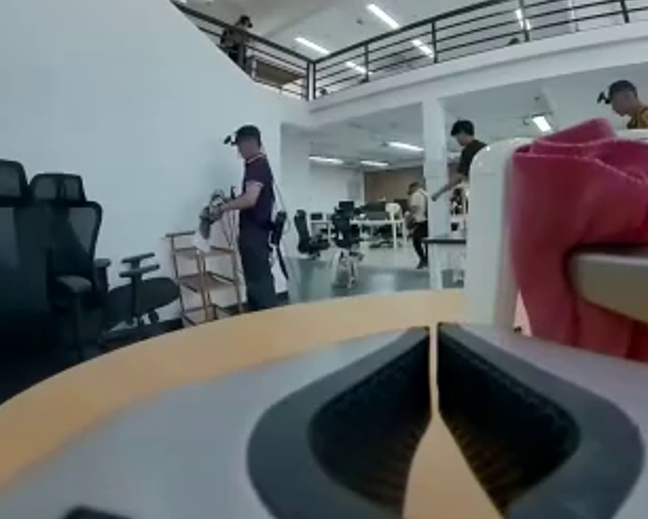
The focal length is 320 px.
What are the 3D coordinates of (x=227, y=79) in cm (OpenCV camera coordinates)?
(-123.9, -198.5, 345.6)

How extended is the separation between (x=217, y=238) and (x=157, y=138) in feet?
4.428

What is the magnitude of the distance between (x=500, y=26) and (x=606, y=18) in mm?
1577

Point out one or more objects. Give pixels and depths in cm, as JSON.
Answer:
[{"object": "cloth", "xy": [602, 231], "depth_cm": 9.4}]

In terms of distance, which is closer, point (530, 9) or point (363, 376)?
point (363, 376)

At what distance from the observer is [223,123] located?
3.606 m

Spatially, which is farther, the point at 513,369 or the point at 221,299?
the point at 221,299

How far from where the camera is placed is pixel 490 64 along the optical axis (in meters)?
3.244

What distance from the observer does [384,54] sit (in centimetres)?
486.7

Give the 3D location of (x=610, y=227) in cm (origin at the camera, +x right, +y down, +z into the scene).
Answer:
(10.8, -0.5, 9.1)

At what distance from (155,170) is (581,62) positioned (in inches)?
193.85

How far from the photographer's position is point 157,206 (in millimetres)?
3149

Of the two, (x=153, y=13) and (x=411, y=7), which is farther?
(x=411, y=7)

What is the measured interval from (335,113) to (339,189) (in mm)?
2494

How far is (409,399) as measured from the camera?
4.01 inches

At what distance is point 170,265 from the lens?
3.444 m

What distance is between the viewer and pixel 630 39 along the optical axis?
76.78 inches

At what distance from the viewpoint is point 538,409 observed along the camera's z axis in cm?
6.1
